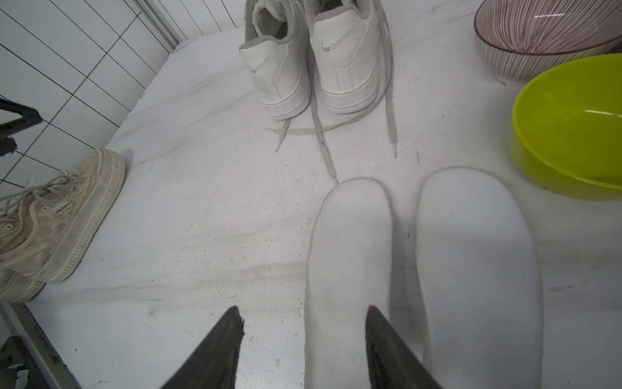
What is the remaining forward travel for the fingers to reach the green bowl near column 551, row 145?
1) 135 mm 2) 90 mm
1

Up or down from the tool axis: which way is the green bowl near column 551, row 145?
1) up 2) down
1

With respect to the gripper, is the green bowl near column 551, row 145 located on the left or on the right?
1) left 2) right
2

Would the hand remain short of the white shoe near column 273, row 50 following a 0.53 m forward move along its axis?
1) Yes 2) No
2

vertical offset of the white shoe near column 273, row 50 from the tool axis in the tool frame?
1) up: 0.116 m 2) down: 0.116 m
1

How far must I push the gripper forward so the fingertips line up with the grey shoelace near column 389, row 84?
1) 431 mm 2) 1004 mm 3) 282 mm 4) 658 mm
3

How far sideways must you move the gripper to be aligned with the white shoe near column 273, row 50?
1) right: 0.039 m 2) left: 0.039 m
2

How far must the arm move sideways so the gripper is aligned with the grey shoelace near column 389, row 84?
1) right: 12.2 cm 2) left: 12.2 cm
1

